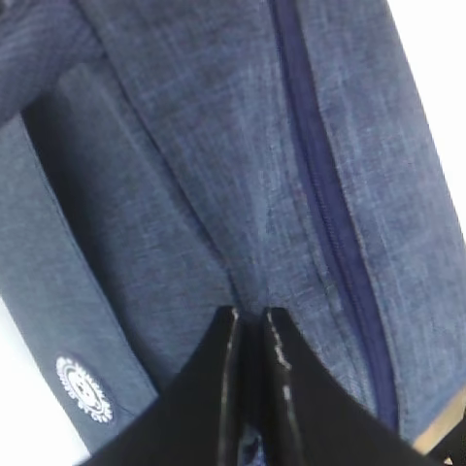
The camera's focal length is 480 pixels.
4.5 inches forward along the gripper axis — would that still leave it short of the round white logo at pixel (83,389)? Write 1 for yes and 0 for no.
0
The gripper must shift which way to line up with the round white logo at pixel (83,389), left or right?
Left.
